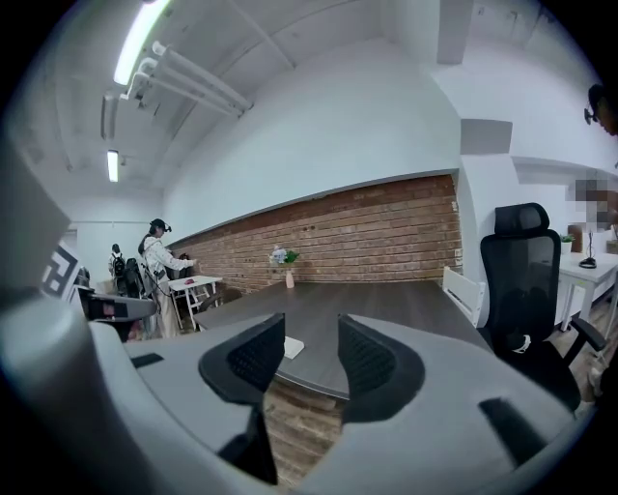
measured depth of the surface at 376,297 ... 2.3 feet
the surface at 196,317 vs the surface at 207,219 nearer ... The surface at 196,317
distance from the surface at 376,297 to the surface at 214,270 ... 7.0 feet
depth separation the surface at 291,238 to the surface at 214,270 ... 2.2 feet
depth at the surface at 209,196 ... 5.5 feet
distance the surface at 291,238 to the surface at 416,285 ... 3.3 feet
